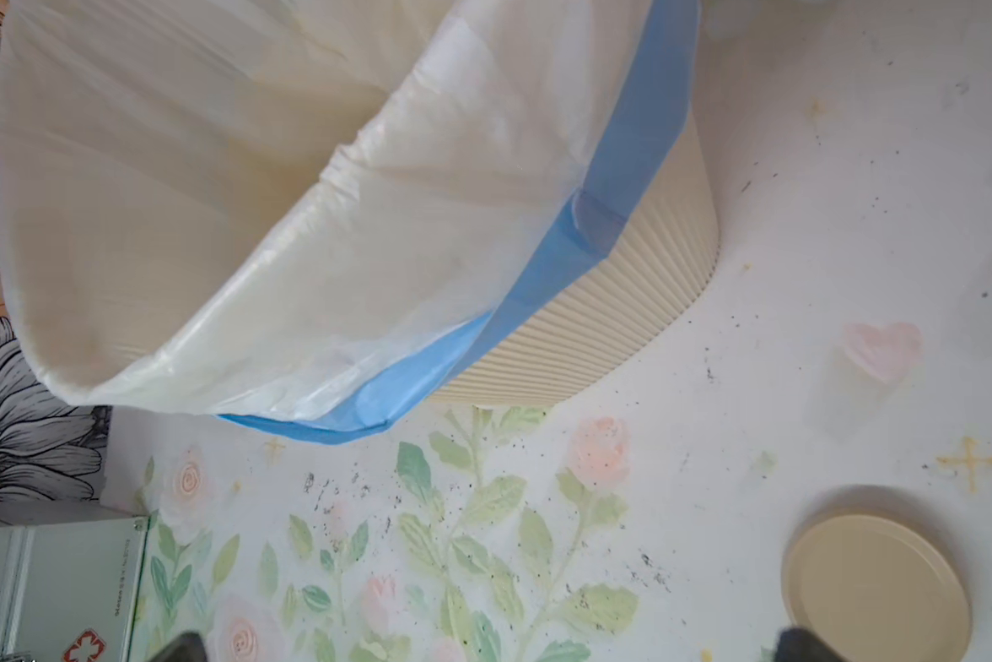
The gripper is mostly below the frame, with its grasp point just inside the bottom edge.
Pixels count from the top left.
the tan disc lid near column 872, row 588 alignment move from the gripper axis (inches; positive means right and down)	7.8, 6.2
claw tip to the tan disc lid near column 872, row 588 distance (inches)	11.5
